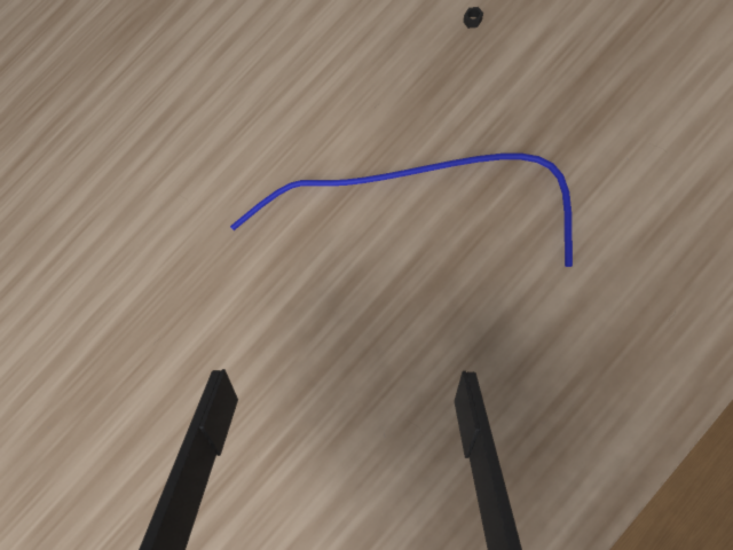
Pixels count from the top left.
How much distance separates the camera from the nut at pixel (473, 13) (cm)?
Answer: 21.0 cm.
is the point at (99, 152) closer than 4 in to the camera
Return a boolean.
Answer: False
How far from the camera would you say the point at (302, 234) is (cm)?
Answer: 20.1 cm.
